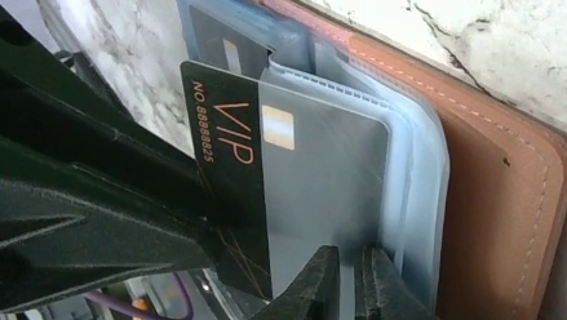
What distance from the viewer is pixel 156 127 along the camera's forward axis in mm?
377

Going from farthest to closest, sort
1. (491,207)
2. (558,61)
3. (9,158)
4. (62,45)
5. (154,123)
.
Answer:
(62,45) → (154,123) → (9,158) → (491,207) → (558,61)

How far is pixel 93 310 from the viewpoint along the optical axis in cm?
252.1

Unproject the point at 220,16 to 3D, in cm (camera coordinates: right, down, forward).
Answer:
(-1.7, -4.0, 16.5)

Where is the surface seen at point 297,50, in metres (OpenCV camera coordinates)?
(0.004, -0.026, 0.139)

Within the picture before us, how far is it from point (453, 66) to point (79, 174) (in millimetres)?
103

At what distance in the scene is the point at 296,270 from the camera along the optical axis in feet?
0.536

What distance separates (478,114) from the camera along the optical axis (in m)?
0.095

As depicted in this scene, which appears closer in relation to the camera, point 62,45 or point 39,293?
point 39,293

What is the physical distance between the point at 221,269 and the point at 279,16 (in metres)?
0.083

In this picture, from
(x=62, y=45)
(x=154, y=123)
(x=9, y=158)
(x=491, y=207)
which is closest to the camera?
(x=491, y=207)

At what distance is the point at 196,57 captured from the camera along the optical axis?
0.615 feet

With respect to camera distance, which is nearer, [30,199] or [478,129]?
[478,129]

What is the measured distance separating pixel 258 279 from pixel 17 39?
0.100 meters

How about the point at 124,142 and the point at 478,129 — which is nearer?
the point at 478,129

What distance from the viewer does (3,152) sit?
0.154 meters

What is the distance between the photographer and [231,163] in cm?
15.1

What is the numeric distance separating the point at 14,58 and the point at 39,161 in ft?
0.116

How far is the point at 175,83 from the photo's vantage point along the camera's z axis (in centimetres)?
28.8

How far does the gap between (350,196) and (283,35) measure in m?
0.042

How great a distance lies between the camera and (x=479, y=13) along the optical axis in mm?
89

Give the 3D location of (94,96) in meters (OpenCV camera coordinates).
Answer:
(-0.054, -0.018, 0.175)

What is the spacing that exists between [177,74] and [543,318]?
216mm
